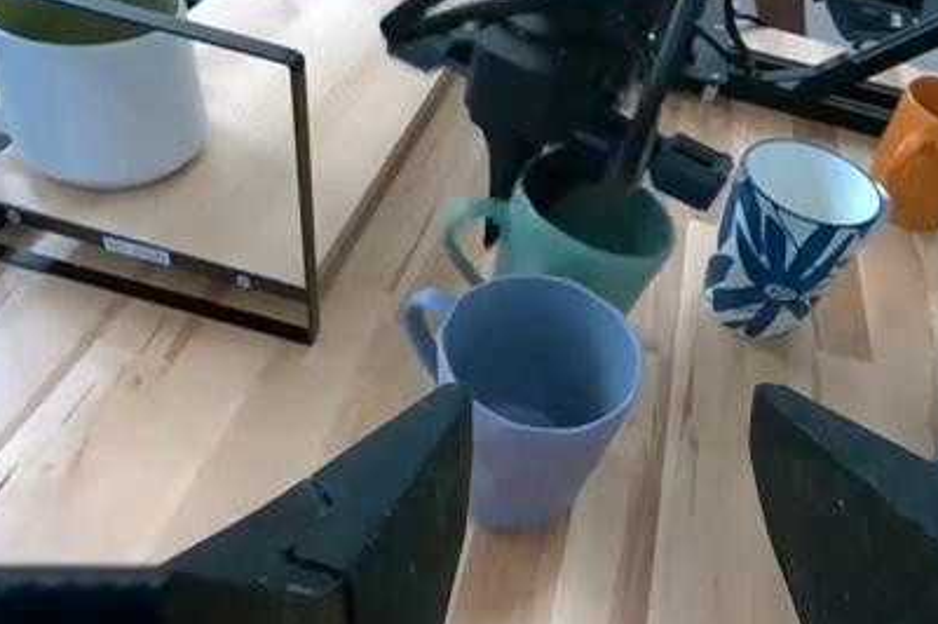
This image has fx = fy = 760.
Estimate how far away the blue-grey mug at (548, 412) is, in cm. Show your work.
Physical size ≈ 10.5 cm
Edges: (501, 276), (577, 493)
Size in the image = √((577 - 501)² + (493 - 276)²) = 230 px
Distance from the camera = focal length × physical size / size in the image = 760 × 10.5 / 230 = 34.7 cm
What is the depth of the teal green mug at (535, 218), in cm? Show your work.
Physical size ≈ 11.2 cm
Edges: (458, 204), (671, 243)
Size in the image = √((671 - 458)² + (243 - 204)²) = 217 px
Distance from the camera = focal length × physical size / size in the image = 760 × 11.2 / 217 = 39.2 cm
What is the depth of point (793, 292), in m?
0.456
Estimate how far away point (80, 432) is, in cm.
36.3
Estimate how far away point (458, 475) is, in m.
0.094
